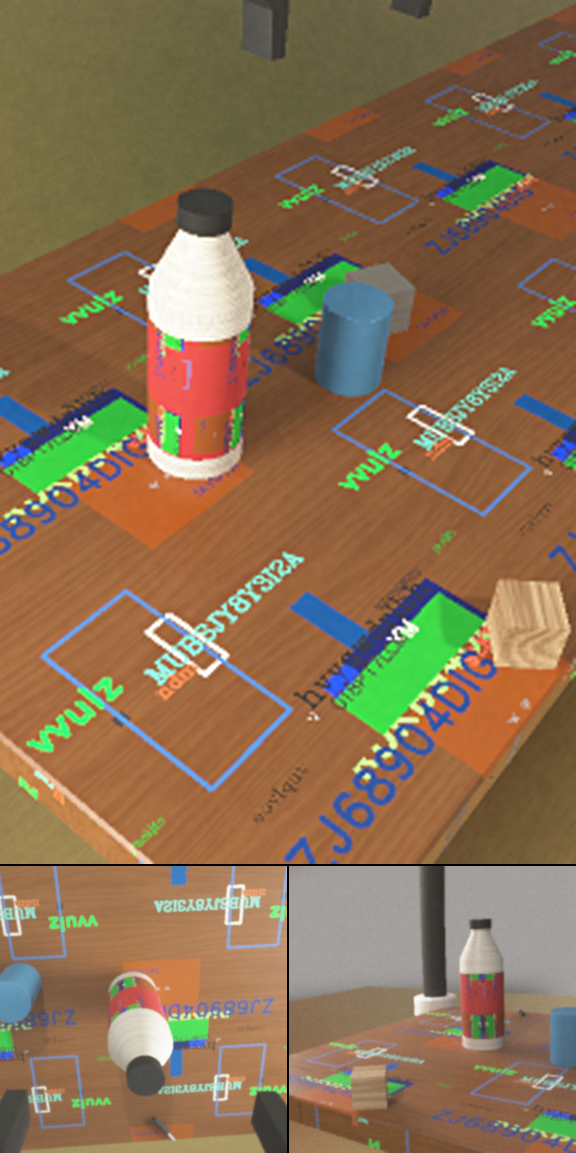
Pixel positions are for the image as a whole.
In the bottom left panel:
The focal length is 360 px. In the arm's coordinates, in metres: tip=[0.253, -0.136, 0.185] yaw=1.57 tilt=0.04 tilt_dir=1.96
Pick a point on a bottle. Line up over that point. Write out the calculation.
Bottle: pixel (138, 1032)
Where the gripper would land: (121, 942)
Offset right in the image ≈ 0.011 m
Offset up in the image ≈ -0.043 m
Image right, in the arm's axes = (cos(yaw), sin(yaw)) = (cos(1.57), sin(1.57)) = (0.001, 1.000)
Image up, in the arm's axes = (-sin(yaw), cos(yaw)) = (-1.000, 0.001)
Move = offset right × image right + offset up × image up = 0.011 × (0.001, 1.000) + (-0.043) × (-1.000, 0.001) = (0.043, 0.011) m
New position = tip + move = (0.253, -0.136) + (0.043, 0.011) = (0.296, -0.125) m
Length of the move = √(0.043² + 0.011²) = 0.044 m
Lined up before the move (within 0.02 m)? 0.044 ≥ 0.02, so no
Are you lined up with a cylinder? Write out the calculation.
Cylinder: pixel (13, 992)
Where the gripper would land: (121, 942)
Offset right in the image ≈ -0.110 m
Offset up in the image ≈ -0.037 m
Image right, in the arm's axes = (cos(yaw), sin(yaw)) = (cos(1.57), sin(1.57)) = (0.001, 1.000)
Image up, in the arm's axes = (-sin(yaw), cos(yaw)) = (-1.000, 0.001)
Move = offset right × image right + offset up × image up = -0.110 × (0.001, 1.000) + (-0.037) × (-1.000, 0.001) = (0.037, -0.110) m
New position = tip + move = (0.253, -0.136) + (0.037, -0.110) = (0.290, -0.246) m
Length of the move = √(0.037² + (-0.110)²) = 0.116 m
Lined up (within 0.02 m)? 0.116 ≥ 0.02, so no
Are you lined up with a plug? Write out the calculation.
Plug: pixel (162, 1128)
Where the gripper would land: (121, 942)
Offset right in the image ≈ 0.063 m
Offset up in the image ≈ -0.269 m
Image right, in the arm's axes = (cos(yaw), sin(yaw)) = (cos(1.57), sin(1.57)) = (0.001, 1.000)
Image up, in the arm's axes = (-sin(yaw), cos(yaw)) = (-1.000, 0.001)
Move = offset right × image right + offset up × image up = 0.063 × (0.001, 1.000) + (-0.269) × (-1.000, 0.001) = (0.269, 0.063) m
New position = tip + move = (0.253, -0.136) + (0.269, 0.063) = (0.522, -0.073) m
Length of the move = √(0.269² + 0.063²) = 0.276 m
Lined up (within 0.02 m)? 0.276 ≥ 0.02, so no
